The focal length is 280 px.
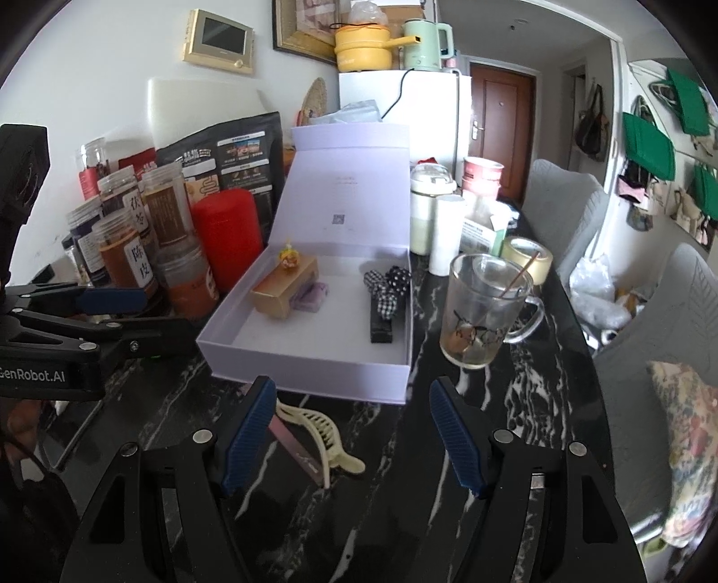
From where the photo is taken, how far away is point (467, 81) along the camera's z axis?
685mm

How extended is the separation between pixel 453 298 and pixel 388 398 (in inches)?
4.58

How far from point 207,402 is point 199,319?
141mm

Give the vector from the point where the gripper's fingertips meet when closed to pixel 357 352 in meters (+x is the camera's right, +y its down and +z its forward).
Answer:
(0.005, 0.017, 0.187)

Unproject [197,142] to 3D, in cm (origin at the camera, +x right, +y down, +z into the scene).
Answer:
(-27.1, -28.5, 36.4)

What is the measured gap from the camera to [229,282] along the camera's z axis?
39.8 cm

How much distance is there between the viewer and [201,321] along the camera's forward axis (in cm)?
35.8

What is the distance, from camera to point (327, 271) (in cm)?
43.6

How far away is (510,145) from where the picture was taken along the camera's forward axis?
9.046 feet

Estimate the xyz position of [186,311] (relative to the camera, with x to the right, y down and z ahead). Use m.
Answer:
(-0.233, 0.007, 0.337)

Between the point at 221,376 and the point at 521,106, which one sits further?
the point at 521,106

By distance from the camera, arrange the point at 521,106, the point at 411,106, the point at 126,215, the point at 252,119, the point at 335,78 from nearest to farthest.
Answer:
1. the point at 126,215
2. the point at 252,119
3. the point at 411,106
4. the point at 335,78
5. the point at 521,106

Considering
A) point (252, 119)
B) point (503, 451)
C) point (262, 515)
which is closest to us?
point (503, 451)

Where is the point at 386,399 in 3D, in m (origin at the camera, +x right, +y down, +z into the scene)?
(0.034, 0.093, 0.263)

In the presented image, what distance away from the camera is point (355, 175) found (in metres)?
0.442

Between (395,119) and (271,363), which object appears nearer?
(271,363)

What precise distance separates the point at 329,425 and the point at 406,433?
0.073 m

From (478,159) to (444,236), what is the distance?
9.47 inches

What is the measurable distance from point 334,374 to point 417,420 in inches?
3.62

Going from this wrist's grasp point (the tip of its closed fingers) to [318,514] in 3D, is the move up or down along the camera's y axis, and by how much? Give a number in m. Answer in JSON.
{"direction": "down", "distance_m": 0.133}

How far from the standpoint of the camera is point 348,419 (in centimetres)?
25.2

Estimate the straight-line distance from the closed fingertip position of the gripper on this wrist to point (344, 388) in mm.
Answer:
139

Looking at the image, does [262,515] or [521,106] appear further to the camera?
[521,106]

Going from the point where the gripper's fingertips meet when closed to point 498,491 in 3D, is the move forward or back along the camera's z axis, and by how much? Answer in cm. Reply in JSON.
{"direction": "back", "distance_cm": 7.9}

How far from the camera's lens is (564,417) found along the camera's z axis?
0.221 metres

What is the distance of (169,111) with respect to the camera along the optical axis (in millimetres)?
348

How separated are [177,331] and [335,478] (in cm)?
17.6
